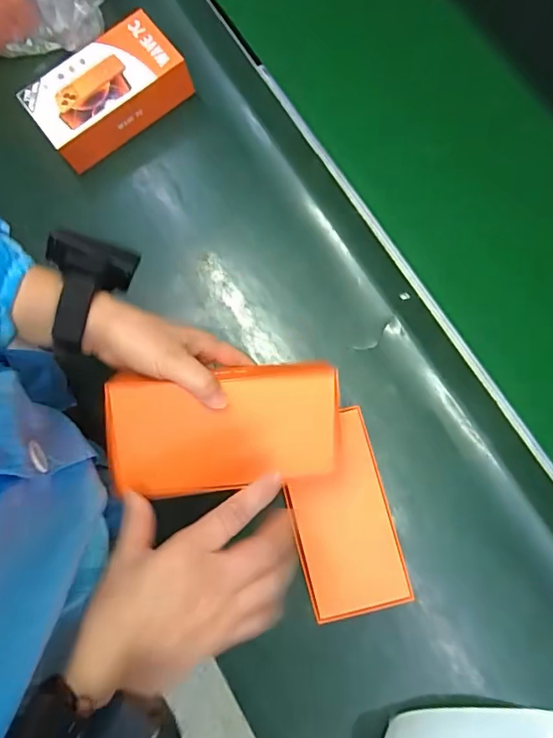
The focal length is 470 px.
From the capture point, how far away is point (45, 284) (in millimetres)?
353

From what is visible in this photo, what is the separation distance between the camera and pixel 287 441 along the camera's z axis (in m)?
0.373

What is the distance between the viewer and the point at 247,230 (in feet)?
1.911

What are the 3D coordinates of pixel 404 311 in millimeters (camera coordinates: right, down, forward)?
(146, -67, 529)

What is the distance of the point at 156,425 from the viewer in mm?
373

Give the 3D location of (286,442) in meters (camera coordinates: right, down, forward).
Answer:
(0.008, 0.057, 0.373)

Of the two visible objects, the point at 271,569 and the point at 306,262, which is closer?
the point at 271,569

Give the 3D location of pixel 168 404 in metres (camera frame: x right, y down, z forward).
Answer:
(-0.083, 0.026, 0.371)

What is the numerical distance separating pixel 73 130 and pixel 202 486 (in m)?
0.436

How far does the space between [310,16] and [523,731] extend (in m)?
1.293

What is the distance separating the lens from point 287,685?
48.7 centimetres

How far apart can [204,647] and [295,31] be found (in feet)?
4.148

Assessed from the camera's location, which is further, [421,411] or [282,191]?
[282,191]

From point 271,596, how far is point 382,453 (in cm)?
25.1

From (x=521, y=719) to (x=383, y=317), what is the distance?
413 millimetres

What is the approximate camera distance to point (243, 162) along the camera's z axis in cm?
57.8

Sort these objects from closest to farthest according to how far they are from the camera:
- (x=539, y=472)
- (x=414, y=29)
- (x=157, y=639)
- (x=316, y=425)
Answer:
(x=157, y=639) < (x=316, y=425) < (x=539, y=472) < (x=414, y=29)

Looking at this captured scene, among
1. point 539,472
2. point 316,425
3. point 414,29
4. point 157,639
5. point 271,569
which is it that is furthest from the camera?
point 414,29

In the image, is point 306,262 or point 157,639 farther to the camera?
point 306,262

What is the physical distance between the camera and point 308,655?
1.617 ft

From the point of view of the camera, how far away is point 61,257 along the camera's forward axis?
0.368 meters

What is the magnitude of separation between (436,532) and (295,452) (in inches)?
8.89

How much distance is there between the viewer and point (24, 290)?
34.8cm
